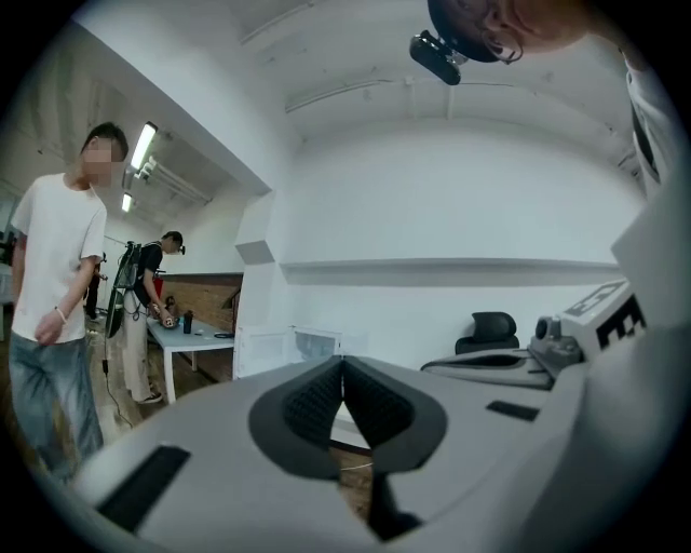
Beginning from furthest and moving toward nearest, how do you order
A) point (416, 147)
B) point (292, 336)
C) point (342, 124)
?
point (342, 124)
point (416, 147)
point (292, 336)

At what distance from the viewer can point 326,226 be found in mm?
1235

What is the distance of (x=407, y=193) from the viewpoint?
1060mm

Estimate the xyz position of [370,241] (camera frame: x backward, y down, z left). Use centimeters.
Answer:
(-107.7, -23.5, -17.1)

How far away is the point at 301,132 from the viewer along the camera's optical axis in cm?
157.0

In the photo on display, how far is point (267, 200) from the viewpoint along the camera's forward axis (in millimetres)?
1326

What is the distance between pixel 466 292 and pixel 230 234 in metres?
2.560

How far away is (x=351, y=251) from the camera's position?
1.111 metres

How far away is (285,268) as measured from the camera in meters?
1.409

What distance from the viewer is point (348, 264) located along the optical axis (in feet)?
3.970

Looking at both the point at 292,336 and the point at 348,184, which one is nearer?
the point at 292,336

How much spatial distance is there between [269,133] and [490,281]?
2242 millimetres

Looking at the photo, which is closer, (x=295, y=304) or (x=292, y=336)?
(x=292, y=336)

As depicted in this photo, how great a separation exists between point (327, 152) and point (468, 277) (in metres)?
1.733

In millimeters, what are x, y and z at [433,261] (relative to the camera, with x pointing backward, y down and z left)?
(-987, -93, -575)

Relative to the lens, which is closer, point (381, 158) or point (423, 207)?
point (423, 207)

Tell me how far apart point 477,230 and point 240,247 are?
6.120 feet

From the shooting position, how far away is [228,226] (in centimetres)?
191.8

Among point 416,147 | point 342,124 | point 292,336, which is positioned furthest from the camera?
point 342,124

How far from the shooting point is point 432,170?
1034mm

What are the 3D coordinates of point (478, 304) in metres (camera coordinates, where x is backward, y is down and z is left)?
(-0.900, 0.186, -0.887)

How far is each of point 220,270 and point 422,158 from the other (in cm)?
243.6

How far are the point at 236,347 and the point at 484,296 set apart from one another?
1478mm
